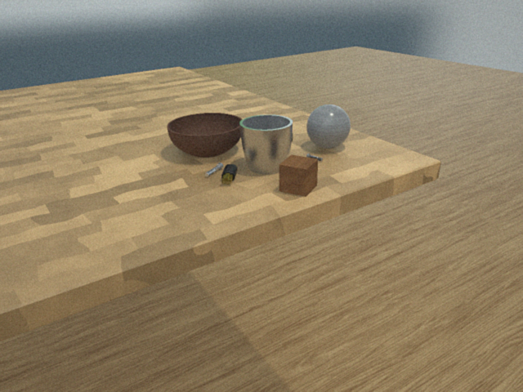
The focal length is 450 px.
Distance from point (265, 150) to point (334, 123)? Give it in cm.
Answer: 12.6 cm
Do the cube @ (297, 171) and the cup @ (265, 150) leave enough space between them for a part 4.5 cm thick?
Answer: no
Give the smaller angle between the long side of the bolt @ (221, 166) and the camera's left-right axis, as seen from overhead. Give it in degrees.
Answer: 61°
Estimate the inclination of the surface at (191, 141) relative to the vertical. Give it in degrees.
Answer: 8°
